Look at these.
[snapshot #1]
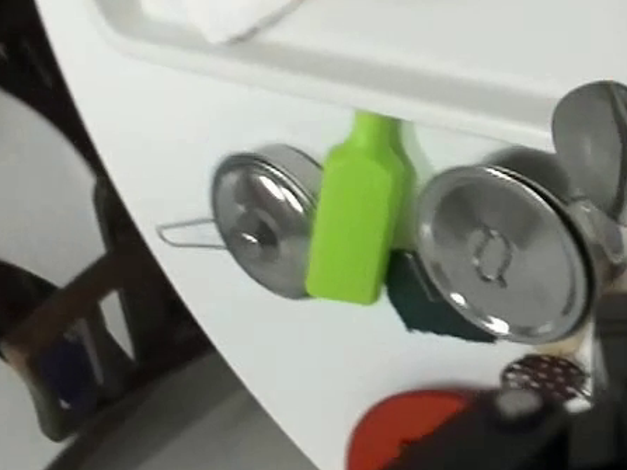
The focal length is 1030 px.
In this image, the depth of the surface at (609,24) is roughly 42.6 centimeters.
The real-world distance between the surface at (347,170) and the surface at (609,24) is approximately 16.5 centimeters.
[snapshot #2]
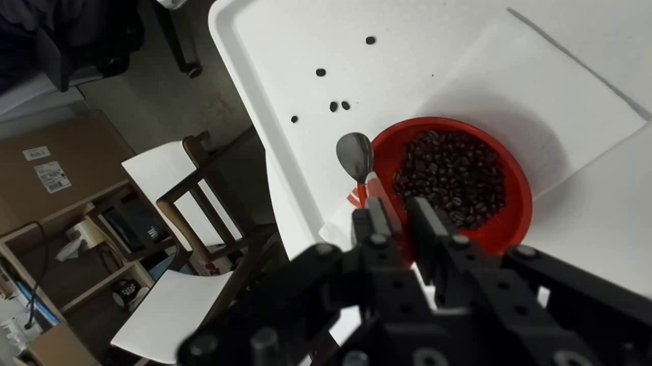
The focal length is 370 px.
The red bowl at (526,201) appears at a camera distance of 31.1 centimeters.
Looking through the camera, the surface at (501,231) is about 35.4 centimeters away.
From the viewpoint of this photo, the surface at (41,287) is 159.5 centimeters away.
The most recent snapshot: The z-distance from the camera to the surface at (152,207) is 158.0 centimeters.
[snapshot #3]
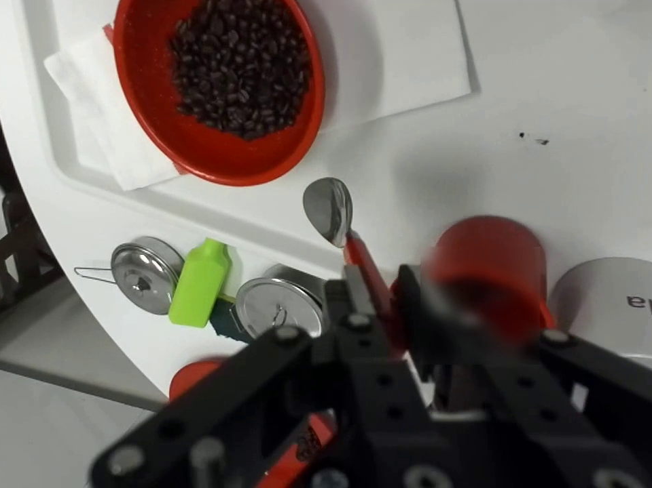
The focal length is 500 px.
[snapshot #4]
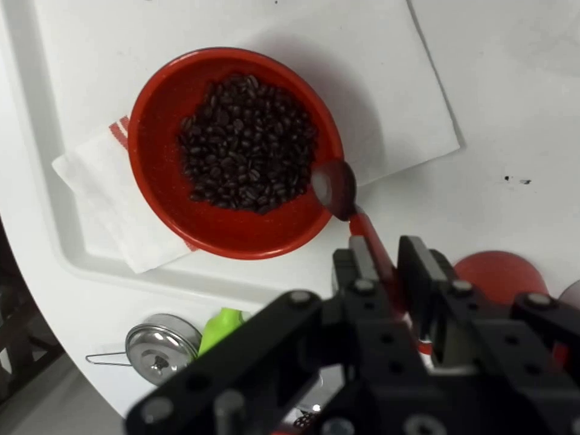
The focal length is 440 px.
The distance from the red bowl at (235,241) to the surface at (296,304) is 25.1 centimeters.
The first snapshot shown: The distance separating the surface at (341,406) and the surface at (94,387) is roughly 81.9 centimeters.
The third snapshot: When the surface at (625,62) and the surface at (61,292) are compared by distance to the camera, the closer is the surface at (625,62).
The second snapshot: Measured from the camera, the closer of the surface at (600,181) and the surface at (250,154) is the surface at (600,181).
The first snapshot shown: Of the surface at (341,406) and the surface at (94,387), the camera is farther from the surface at (94,387).
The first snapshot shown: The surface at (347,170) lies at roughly 53.7 centimeters from the camera.
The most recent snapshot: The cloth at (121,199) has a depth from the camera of 43.0 centimeters.
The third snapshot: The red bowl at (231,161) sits 38.0 centimeters from the camera.
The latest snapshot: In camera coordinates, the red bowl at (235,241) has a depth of 36.5 centimeters.
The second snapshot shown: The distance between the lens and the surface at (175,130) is 204.1 centimeters.
